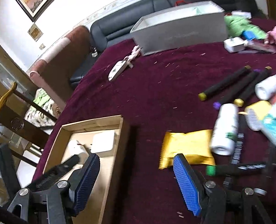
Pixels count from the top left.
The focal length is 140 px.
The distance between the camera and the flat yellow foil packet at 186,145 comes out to 0.19 m.
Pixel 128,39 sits 0.62 m from the camera.
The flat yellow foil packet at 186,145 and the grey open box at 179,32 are 0.32 m apart.
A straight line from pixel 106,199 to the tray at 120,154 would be 0.08 m long.
